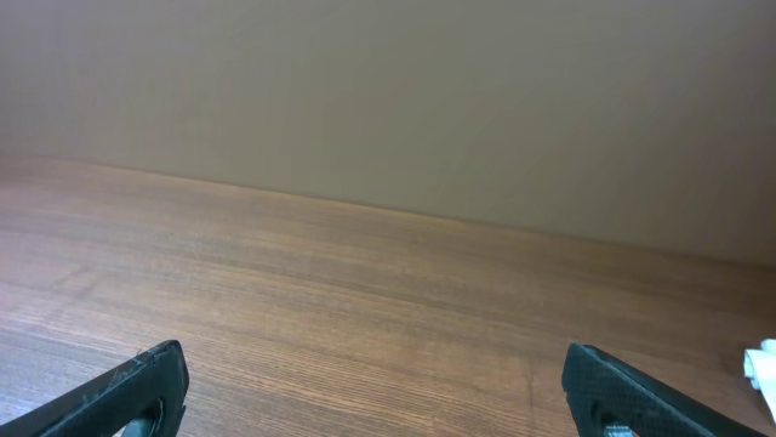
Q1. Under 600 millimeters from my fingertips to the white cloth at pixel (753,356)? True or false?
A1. true

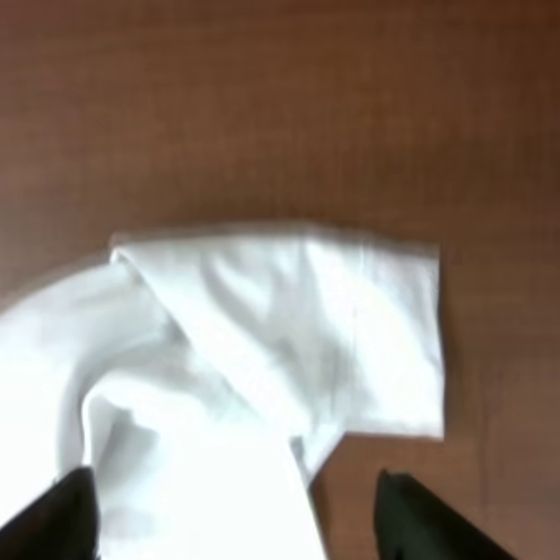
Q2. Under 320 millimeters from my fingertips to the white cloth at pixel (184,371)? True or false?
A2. true

